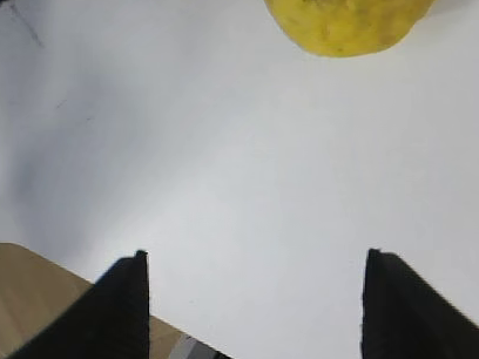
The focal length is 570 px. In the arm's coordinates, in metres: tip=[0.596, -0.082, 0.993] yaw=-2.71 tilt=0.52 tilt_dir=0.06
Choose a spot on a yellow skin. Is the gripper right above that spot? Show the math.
Yellow skin: pixel (363, 14)
Going straight down, the gripper lands at: (420, 146)
Error right in the image ≈ -0.014 m
Error up in the image ≈ 0.059 m
Image right, in the arm's axes = (cos(yaw), sin(yaw)) = (cos(-2.71), sin(-2.71)) = (-0.908, -0.418)
Image up, in the arm's axes = (-sin(yaw), cos(yaw)) = (0.418, -0.908)
Move = error right × image right + error up × image up = -0.014 × (-0.908, -0.418) + 0.059 × (0.418, -0.908) = (0.037, -0.048) m
Target = tip + move = (0.596, -0.082) + (0.037, -0.048) = (0.633, -0.130) m
Distance to move = √(0.037² + (-0.048)²) = 0.061 m
Lined up (within 0.02 m)? 0.061 ≥ 0.02, so no
